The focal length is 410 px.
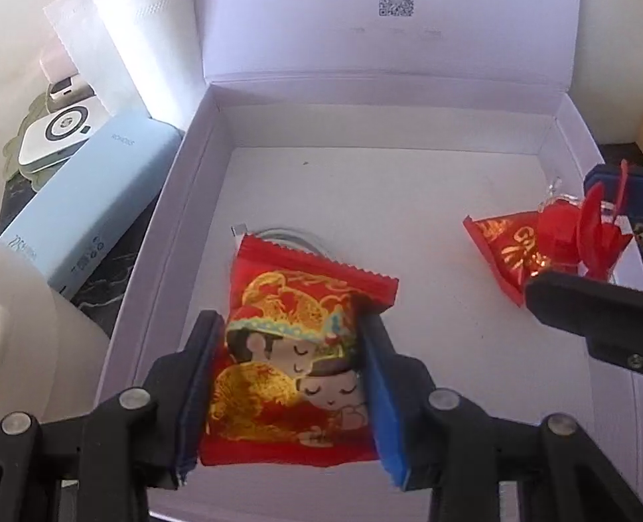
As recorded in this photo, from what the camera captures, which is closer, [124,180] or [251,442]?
[251,442]

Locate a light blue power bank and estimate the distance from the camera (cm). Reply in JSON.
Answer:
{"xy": [92, 210], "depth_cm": 21.1}

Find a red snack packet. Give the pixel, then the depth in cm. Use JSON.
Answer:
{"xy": [298, 383], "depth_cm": 10.0}

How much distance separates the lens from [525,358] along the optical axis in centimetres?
18.1

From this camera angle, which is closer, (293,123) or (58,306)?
(58,306)

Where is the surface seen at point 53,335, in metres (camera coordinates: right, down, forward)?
(-0.092, 0.029, 0.118)

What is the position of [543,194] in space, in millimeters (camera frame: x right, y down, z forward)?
(141, -38, 229)

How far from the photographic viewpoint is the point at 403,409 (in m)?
0.080

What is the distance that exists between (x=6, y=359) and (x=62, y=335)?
0.126 ft

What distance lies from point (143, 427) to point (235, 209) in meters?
0.177

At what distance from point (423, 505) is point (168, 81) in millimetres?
260

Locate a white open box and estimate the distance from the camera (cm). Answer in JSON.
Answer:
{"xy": [155, 276], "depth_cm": 17.0}

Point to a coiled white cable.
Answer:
(298,240)

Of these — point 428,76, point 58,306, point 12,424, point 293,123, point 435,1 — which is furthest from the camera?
point 293,123

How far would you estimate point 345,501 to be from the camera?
157mm

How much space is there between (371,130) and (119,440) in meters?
0.221

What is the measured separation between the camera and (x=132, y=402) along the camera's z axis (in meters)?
0.075

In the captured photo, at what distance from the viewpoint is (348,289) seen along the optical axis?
0.115 metres

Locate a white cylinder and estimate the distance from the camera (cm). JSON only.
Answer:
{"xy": [152, 38], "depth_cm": 18.3}

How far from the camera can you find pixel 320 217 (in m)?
0.230

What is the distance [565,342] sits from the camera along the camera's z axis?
182 mm

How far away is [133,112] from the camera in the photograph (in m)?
0.254
